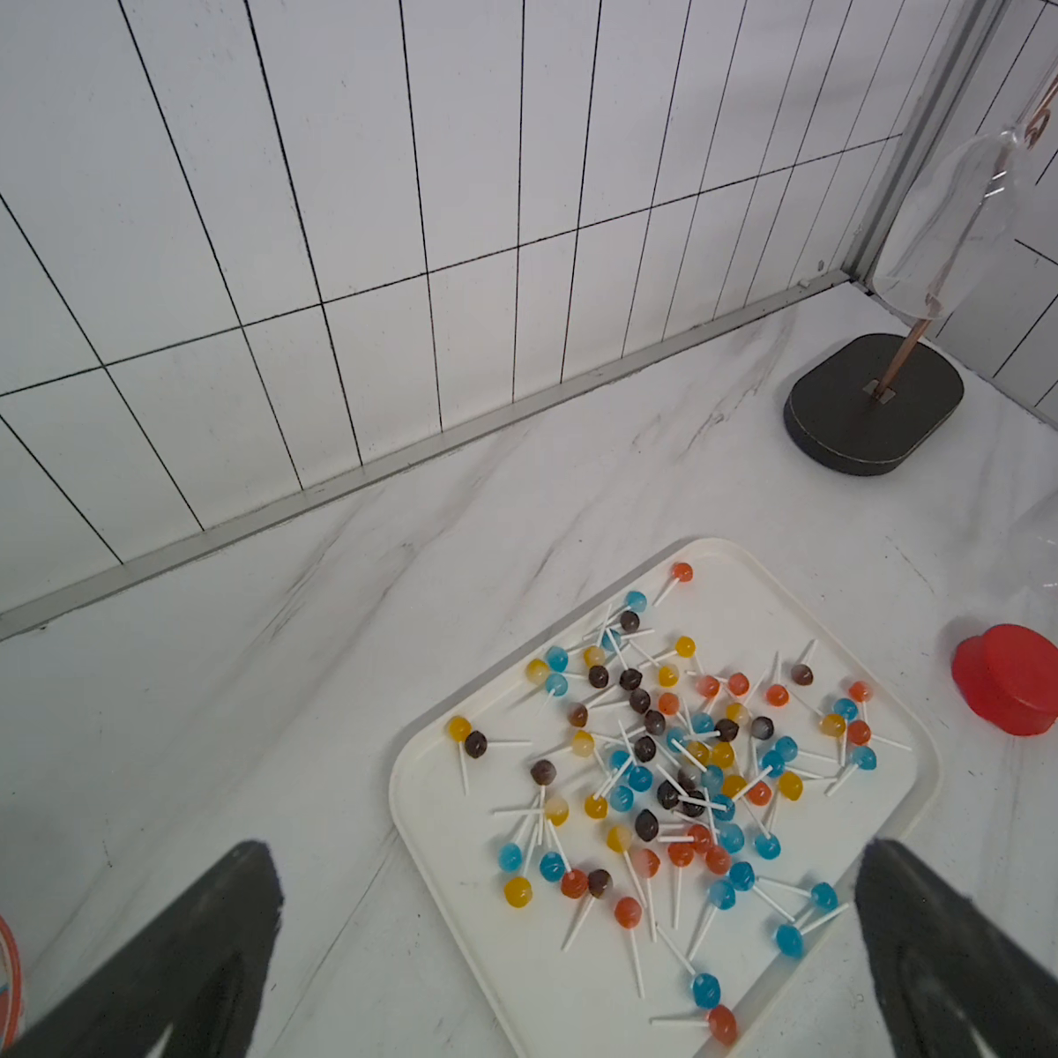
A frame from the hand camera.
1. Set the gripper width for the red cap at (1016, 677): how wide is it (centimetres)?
~7.2 centimetres.
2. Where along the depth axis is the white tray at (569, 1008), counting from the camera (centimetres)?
~30.1 centimetres.
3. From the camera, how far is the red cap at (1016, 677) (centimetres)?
~40.2 centimetres.
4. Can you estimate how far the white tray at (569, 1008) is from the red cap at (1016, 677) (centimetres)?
~34.7 centimetres.
